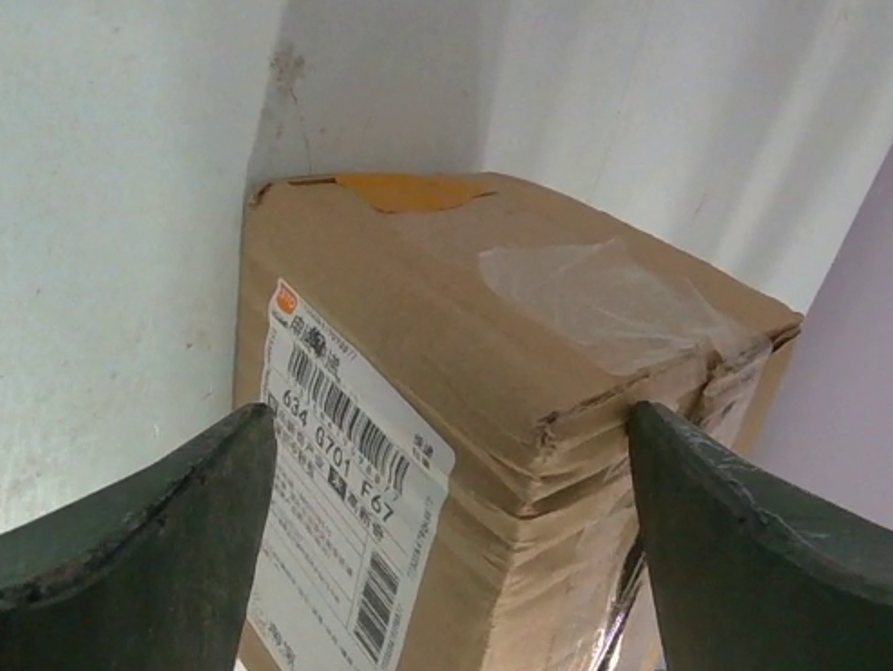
Can you tell me the distance from the gripper's fingers to the box near (471, 316)? In centimetres, please. Return JSON. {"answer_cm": 2.1}
Is the gap between the fingertips and the white label near (364, 459) smaller than 5cm? Return JSON. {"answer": true}
